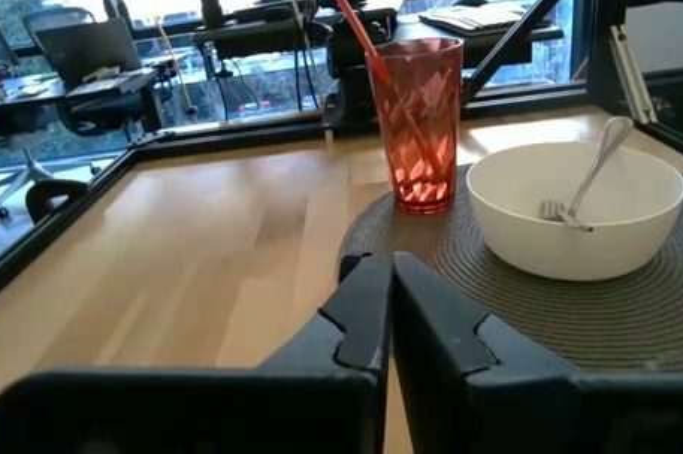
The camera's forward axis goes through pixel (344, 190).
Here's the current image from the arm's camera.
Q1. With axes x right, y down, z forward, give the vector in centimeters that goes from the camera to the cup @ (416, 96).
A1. 6.3, -8.2, 42.9

